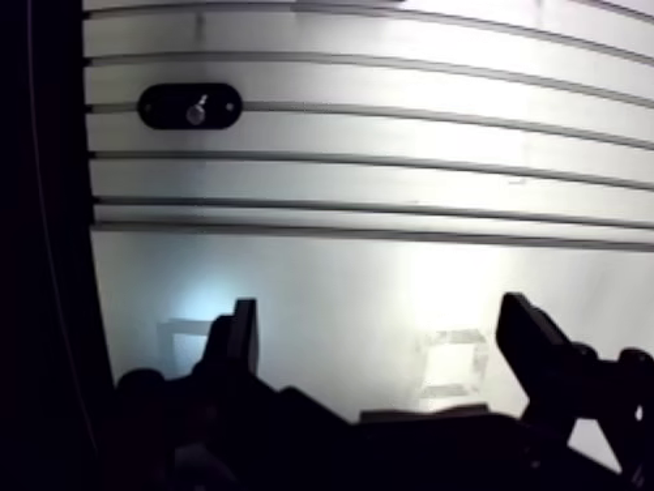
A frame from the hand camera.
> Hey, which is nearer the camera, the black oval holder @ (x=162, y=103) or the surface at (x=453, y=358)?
black oval holder @ (x=162, y=103)
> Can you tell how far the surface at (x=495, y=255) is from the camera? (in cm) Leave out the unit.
53.7
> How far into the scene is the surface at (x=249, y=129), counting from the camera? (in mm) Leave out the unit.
484
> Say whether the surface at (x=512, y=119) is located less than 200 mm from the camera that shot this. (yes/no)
No
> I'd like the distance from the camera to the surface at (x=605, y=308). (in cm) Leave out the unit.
56.8
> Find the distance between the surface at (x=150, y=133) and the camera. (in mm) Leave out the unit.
478
